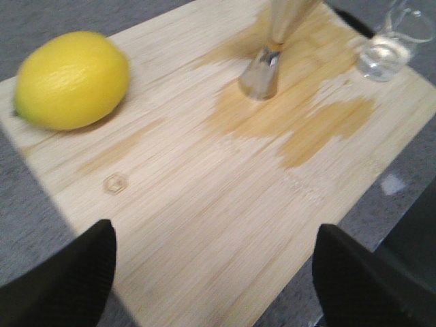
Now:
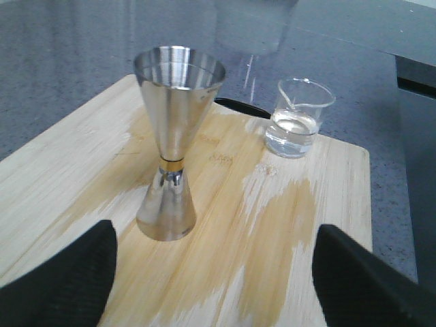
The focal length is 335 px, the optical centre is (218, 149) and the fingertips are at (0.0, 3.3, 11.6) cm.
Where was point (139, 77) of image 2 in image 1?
out of view
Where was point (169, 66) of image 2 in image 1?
out of view
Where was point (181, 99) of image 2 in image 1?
out of view
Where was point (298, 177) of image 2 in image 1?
[368, 95]
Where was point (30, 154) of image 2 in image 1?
[188, 11]
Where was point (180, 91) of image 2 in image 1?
out of view
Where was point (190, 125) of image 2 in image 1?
[296, 18]
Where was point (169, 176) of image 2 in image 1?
[268, 55]
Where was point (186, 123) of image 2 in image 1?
[294, 16]
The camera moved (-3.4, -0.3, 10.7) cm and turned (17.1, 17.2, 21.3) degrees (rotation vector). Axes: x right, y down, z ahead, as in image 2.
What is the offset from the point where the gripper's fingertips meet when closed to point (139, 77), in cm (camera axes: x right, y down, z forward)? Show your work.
In image 1: out of view, so can't triangulate
Estimated depth ≈ 15.7 cm
Right of the camera = (x - centre x) * depth / focal length = (139 - 218) * 15.7 / 335 = -3.7 cm
Down from the camera = (y - centre y) * depth / focal length = (77 - 149) * 15.7 / 335 = -3.4 cm
From the fingertips = (right, down, depth) - fingertips = (-3.7, -3.4, 15.7) - (0.0, 3.3, 11.6) = (-3.7, -6.7, 4.1) cm
If I closed now, would that point be between the fingertips? no
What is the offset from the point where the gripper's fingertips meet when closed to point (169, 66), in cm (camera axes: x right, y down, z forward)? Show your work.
In image 1: out of view, so can't triangulate
Estimated depth ≈ 17.4 cm
Right of the camera = (x - centre x) * depth / focal length = (169 - 218) * 17.4 / 335 = -2.5 cm
Down from the camera = (y - centre y) * depth / focal length = (66 - 149) * 17.4 / 335 = -4.3 cm
From the fingertips = (right, down, depth) - fingertips = (-2.5, -4.3, 17.4) - (0.0, 3.3, 11.6) = (-2.5, -7.6, 5.8) cm
If I closed now, would that point be between the fingertips? no
